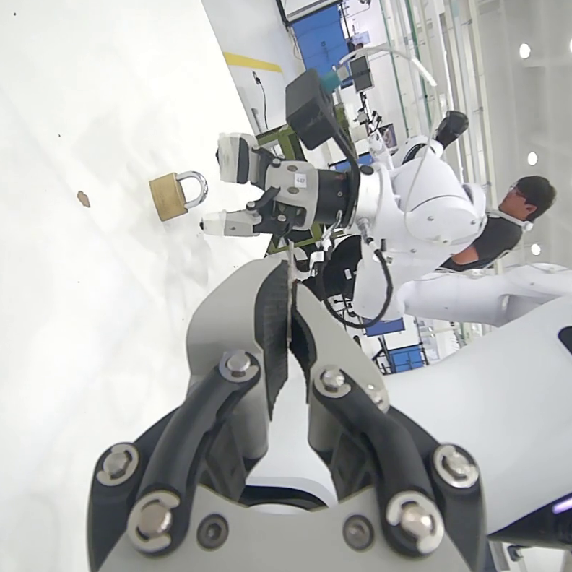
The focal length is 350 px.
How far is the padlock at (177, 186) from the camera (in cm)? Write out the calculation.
Physical span ≈ 4.3 cm
Endpoints: (173, 173), (187, 211)
Span in pixels = √((187 − 173)² + (211 − 173)²) = 40 px
Depth = focal length × physical span / span in pixels = 350 × 4.3 / 40 = 37.6 cm
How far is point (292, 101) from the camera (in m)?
0.27
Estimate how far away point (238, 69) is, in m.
3.07
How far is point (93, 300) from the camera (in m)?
0.27
